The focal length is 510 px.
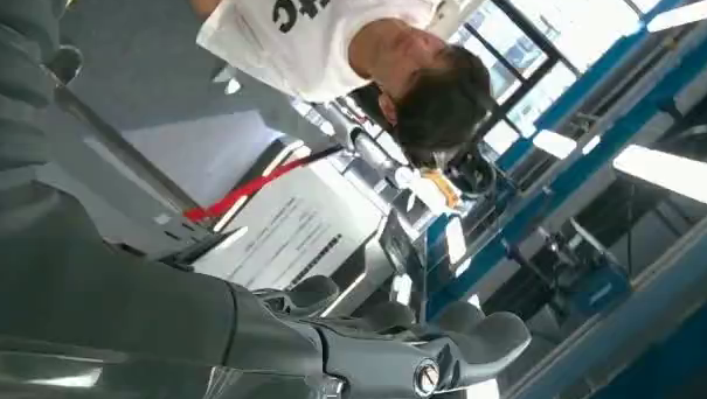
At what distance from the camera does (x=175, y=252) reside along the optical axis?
58.55 inches

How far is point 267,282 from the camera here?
27.922 feet

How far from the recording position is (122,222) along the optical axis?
1483 millimetres

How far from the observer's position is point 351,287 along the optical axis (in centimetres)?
857.1

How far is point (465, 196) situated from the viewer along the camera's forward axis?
2487mm
